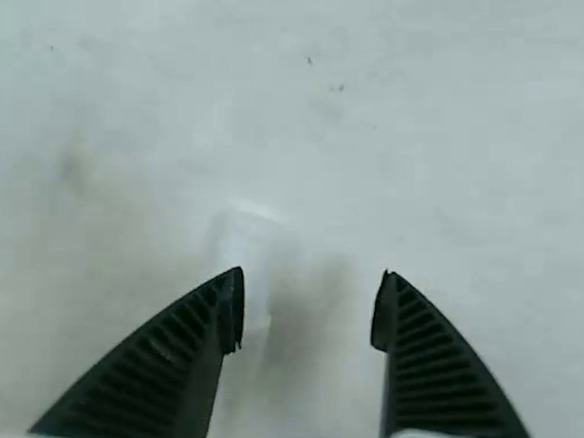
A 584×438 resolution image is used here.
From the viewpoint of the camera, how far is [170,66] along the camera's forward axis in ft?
0.438

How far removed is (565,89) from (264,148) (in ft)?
0.238

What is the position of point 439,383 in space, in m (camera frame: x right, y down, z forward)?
(0.026, 0.029, 0.094)

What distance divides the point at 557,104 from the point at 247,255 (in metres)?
0.088

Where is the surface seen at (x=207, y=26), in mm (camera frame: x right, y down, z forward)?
(-21, -48, 129)

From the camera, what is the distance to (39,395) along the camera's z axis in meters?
0.175

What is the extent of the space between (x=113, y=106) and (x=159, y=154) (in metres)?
0.017

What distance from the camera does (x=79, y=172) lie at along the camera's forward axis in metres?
0.143

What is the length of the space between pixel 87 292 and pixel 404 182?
10.1cm

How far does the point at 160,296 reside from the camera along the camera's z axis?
15.9cm

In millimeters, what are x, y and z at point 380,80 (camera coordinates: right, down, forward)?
(21, -34, 129)

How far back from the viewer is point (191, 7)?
0.417 ft

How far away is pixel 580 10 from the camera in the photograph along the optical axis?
118 millimetres

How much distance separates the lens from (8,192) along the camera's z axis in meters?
0.148

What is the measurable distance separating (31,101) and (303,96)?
0.073 metres

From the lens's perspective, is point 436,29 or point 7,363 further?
point 7,363

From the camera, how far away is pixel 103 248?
0.503 feet

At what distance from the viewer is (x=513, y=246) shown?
14.0 cm

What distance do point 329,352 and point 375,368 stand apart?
0.049 feet
